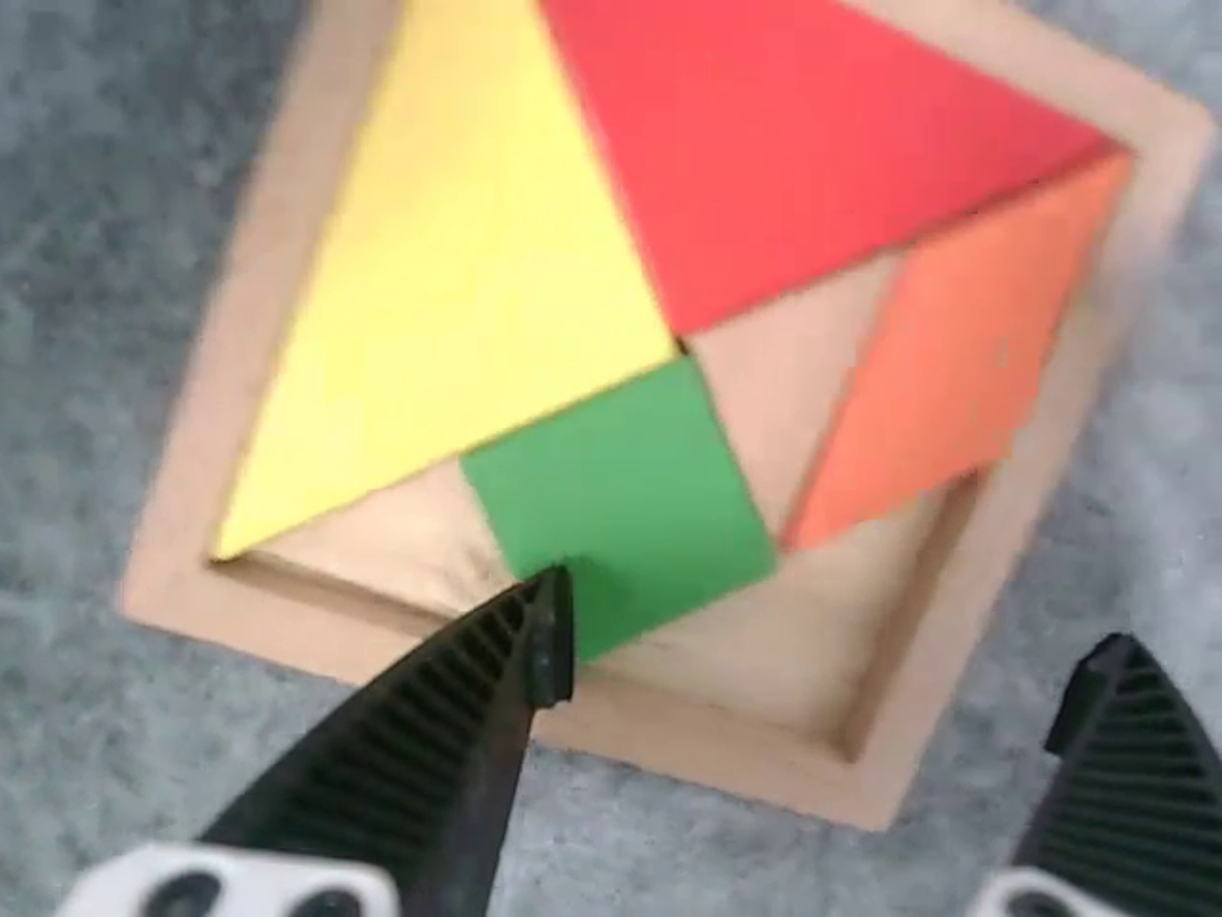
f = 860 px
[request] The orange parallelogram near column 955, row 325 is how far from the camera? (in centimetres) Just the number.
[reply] 13.6
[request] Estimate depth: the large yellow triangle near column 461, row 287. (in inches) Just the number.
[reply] 5.0
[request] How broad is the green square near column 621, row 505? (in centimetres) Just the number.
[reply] 3.9
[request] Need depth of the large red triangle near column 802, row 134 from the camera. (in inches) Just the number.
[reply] 5.2
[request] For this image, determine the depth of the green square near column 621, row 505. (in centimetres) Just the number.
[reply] 13.6
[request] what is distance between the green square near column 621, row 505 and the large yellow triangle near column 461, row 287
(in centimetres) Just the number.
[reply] 4.1
